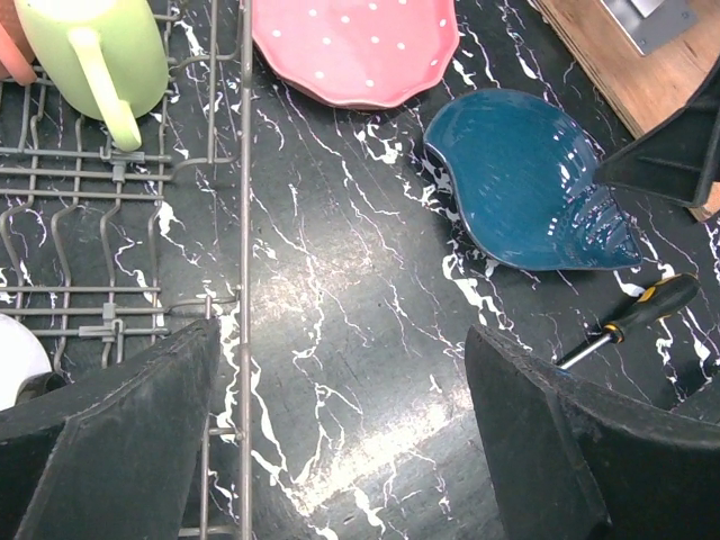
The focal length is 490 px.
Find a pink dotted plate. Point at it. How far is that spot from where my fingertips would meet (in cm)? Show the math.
Where the fingertips would meet: at (340, 332), depth ≈ 14.9 cm
Pink dotted plate: at (361, 51), depth ≈ 42.5 cm
Ahead = object depth − fingertip depth = 42.5 − 14.9 = 27.6 cm
Right of the fingertips ≈ 1.5 cm
Down from the fingertips ≈ -21.4 cm
Distance = √(ahead² + right² + down²) = √(27.6² + 1.5² + (-21.4)²) = 35.0 cm
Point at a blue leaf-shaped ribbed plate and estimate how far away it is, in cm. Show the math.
Pixel: (547, 224)
Edges: (480, 91), (569, 269)
Size in pixels = √((569 − 480)² + (269 − 91)²) = 199 px
True size ≈ 17.0 cm
Depth = focal length × true size ÷ size in pixels = 490 × 17.0 ÷ 199 = 41.9 cm
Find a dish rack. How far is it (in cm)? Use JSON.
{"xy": [24, 208], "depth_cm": 33.9}
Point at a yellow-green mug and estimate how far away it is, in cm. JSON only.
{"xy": [92, 36], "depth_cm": 27.6}
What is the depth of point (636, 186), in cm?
34.5
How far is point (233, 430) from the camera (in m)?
0.337
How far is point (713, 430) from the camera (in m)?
0.071
